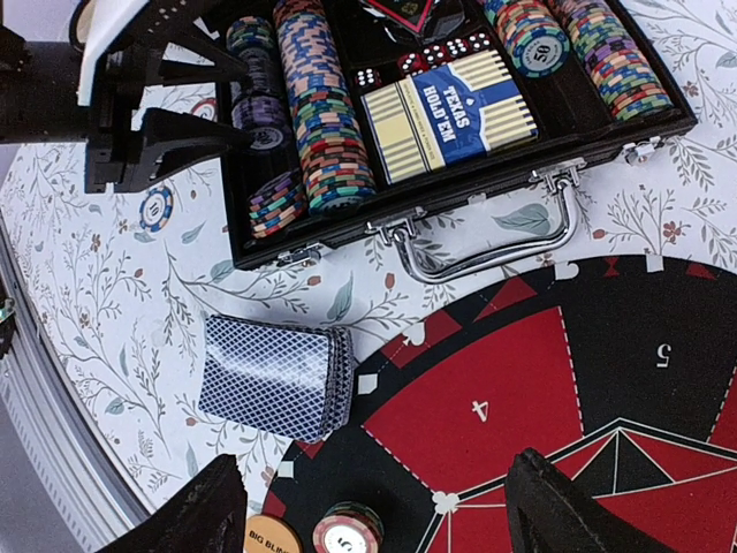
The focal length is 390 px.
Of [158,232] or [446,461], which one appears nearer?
[446,461]

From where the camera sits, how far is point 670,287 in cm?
18.4

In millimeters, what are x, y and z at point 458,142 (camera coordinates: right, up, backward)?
(49, 73, -205)

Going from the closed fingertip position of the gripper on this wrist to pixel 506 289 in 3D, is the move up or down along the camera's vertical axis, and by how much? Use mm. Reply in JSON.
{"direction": "up", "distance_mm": 43}

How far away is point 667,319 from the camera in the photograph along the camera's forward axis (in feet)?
0.60

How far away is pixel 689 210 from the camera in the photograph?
0.19 meters

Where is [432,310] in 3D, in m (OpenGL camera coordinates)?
(0.036, -0.021, -0.224)

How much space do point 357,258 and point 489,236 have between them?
81 mm

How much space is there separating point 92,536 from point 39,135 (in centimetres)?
40.1

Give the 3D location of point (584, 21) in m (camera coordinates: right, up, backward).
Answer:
(0.130, 0.153, -0.179)

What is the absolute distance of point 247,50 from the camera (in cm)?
24.8

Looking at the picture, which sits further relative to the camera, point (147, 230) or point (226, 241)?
point (147, 230)

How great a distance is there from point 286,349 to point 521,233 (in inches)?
5.90

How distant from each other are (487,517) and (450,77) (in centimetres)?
26.3

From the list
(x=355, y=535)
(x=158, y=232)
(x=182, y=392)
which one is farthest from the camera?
(x=158, y=232)

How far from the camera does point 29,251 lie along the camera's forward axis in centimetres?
36.7

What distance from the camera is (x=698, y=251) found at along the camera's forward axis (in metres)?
0.18

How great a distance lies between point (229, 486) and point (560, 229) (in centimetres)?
20.0

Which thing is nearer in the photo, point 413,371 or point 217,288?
point 413,371

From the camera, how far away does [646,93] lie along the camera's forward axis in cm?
16.1

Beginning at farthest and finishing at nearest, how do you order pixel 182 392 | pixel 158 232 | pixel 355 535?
pixel 158 232 → pixel 182 392 → pixel 355 535

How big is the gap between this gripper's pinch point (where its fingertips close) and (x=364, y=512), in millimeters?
146

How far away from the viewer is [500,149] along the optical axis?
0.20 meters

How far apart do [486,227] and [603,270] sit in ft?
0.24

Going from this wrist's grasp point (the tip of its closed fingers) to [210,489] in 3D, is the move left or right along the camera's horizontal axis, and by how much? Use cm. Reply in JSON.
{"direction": "left", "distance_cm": 3.8}

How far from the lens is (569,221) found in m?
0.19

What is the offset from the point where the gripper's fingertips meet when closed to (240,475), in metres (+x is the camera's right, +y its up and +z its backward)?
(-0.037, -0.003, -0.002)
